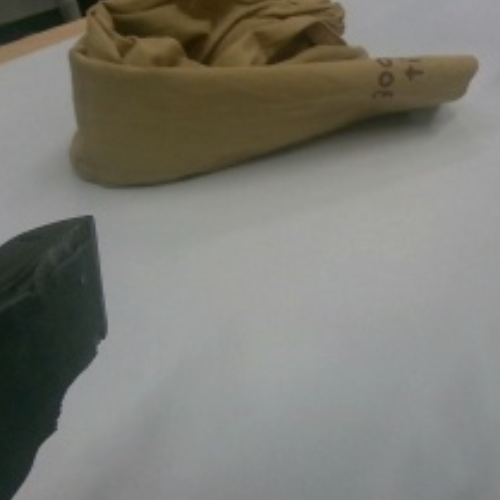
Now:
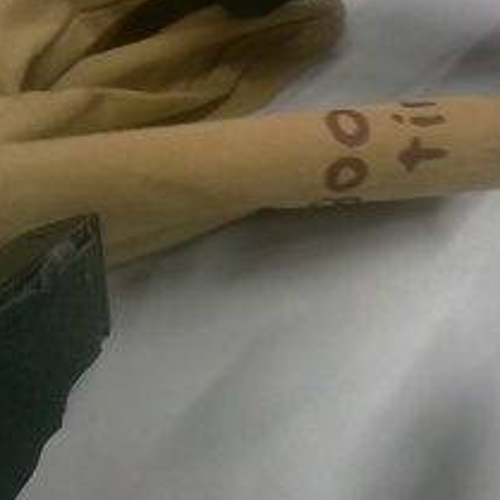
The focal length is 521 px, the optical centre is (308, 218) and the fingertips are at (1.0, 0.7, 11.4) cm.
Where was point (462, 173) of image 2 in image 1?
[433, 83]
